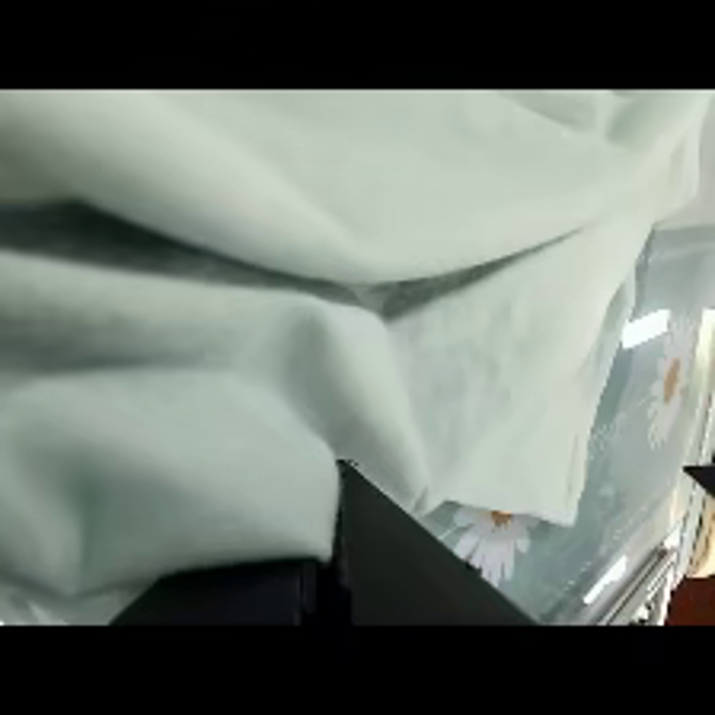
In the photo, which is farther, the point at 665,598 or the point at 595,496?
the point at 665,598

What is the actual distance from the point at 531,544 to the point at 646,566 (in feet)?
0.97

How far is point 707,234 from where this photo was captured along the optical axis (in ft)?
2.10

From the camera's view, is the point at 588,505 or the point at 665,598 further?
the point at 665,598

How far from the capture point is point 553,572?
0.51 m

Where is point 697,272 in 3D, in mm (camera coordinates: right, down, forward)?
(304, -81, 639)

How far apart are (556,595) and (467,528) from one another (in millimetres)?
180

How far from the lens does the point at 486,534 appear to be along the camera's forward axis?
402 millimetres

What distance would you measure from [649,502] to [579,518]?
0.18 metres

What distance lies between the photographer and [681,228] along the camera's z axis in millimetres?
575

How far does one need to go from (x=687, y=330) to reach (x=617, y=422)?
0.519ft

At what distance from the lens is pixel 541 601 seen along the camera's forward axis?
19.54 inches

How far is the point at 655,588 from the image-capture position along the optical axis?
72.7cm

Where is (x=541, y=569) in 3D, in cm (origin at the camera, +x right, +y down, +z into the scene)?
(13.1, 12.7, 48.5)

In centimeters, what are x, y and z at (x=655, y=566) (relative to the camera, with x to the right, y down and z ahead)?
(30.0, 18.3, 71.4)

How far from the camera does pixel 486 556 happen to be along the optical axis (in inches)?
16.13

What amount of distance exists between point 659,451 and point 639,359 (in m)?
0.14

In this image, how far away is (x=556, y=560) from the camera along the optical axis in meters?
0.51

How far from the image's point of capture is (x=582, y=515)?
52.7 centimetres

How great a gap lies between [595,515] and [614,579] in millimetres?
105
